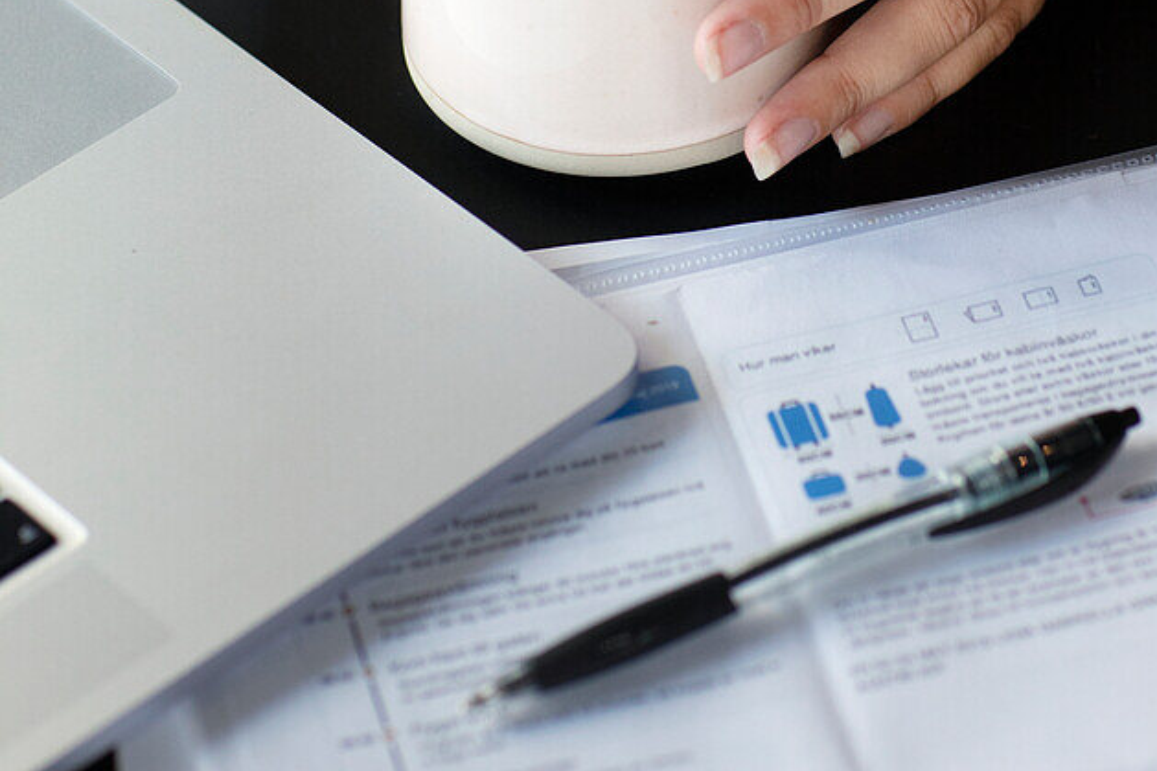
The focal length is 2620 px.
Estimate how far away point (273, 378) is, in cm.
50.6
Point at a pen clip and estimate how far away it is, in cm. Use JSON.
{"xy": [1030, 494], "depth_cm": 49.5}
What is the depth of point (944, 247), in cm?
54.9
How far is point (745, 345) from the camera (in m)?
0.53
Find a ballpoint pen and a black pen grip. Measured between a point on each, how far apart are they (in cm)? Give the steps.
Ballpoint pen: pixel (918, 510), depth ≈ 49.2 cm
Black pen grip: pixel (631, 632), depth ≈ 47.3 cm
Difference across the image ≈ 5.6 cm
Depth difference = 49.2 - 47.3 = 1.9 cm
Distance = √(difference across the image² + depth difference²) = √(5.6² + 1.9²) = 5.9 cm
